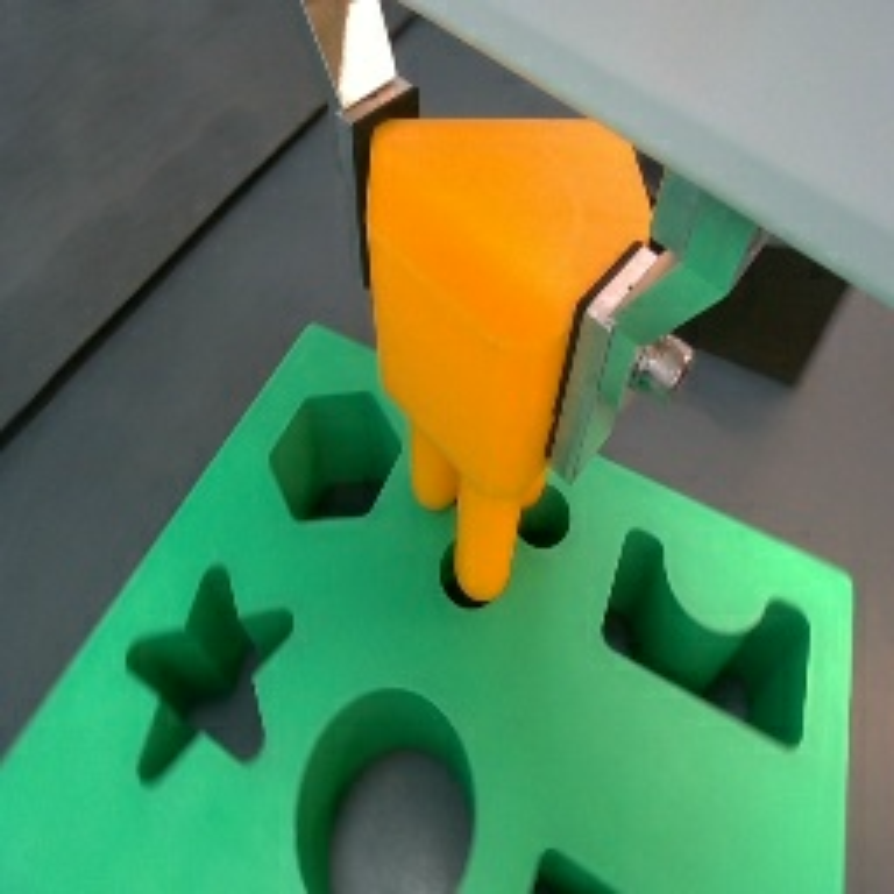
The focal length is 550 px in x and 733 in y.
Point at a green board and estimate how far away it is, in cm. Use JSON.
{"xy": [658, 696], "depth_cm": 16.9}
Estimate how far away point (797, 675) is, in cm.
17.6
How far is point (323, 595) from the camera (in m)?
0.19
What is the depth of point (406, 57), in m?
0.49
